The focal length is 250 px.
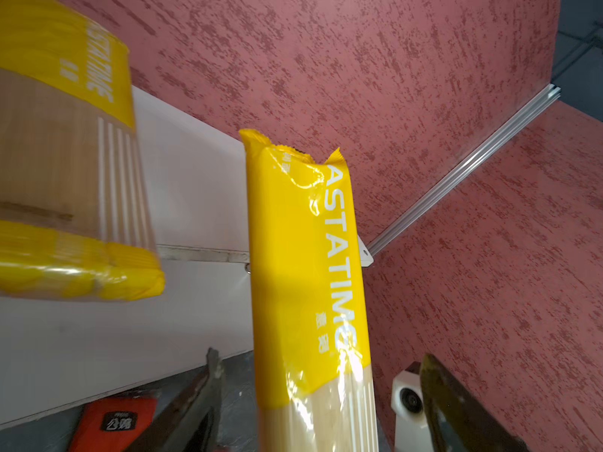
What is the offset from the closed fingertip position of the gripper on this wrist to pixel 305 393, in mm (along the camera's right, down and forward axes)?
(-4, 33, 42)

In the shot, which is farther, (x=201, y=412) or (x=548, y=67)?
(x=548, y=67)

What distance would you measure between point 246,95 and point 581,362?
0.886 m

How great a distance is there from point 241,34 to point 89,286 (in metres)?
0.371

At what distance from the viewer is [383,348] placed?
846 millimetres

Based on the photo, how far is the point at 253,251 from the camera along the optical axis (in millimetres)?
141

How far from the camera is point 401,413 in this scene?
0.724 ft

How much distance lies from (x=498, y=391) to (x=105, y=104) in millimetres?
911

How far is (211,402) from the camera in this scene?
0.286ft

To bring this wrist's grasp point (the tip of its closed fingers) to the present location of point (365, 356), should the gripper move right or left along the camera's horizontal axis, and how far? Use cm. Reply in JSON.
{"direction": "right", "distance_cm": 3.4}

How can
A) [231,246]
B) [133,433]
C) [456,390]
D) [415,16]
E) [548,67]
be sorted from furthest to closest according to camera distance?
[548,67]
[415,16]
[133,433]
[231,246]
[456,390]

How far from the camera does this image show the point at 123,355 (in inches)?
14.99

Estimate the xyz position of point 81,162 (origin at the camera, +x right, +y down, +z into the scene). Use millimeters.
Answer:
(-120, -33, 150)

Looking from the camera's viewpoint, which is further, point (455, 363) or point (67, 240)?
point (455, 363)

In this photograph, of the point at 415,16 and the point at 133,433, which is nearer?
the point at 133,433

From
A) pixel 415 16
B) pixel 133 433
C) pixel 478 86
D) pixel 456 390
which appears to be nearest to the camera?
pixel 456 390

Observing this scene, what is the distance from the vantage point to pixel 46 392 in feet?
1.025

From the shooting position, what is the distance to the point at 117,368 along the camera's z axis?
36.7cm

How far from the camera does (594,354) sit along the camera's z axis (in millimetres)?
519

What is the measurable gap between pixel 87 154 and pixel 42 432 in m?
0.379

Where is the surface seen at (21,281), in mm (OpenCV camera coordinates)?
(-107, 20, 107)

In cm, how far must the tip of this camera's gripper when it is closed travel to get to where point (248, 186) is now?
9.6

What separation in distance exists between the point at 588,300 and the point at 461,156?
463mm

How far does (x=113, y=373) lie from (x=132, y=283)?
31.9 cm

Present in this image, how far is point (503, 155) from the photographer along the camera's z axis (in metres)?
0.736

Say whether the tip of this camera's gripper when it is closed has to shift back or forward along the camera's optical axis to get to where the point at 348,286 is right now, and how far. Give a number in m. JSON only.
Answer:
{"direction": "forward", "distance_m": 0.064}

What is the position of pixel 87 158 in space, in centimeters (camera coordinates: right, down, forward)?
(-12.0, -3.6, 15.4)
